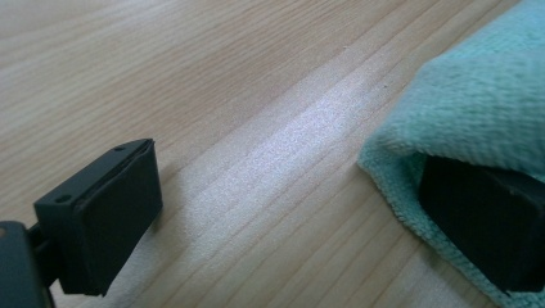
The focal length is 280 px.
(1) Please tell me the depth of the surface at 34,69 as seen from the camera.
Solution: Roughly 0.114 m from the viewpoint.
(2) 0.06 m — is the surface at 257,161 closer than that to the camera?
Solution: no
